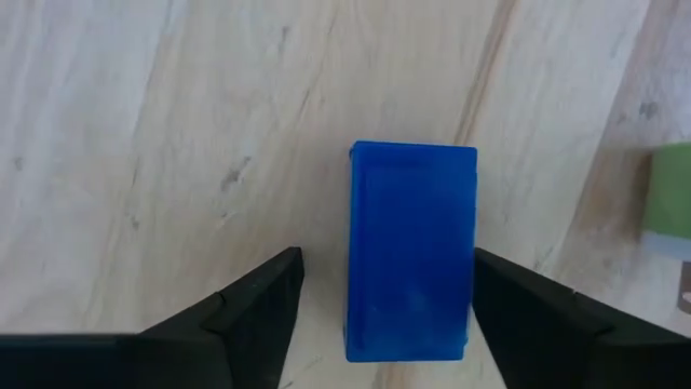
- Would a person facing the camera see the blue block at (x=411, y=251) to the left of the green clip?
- No.
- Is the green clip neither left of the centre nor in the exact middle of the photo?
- Yes.
